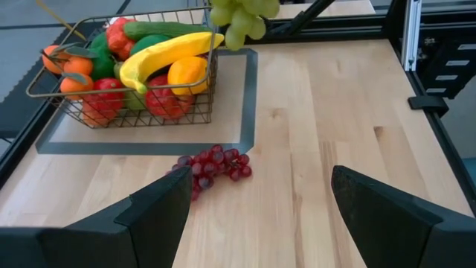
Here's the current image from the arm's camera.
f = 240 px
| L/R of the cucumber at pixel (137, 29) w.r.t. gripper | left |
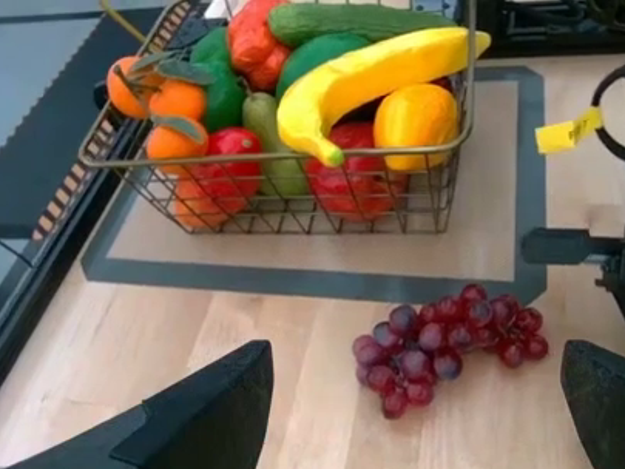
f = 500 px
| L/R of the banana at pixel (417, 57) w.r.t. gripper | right |
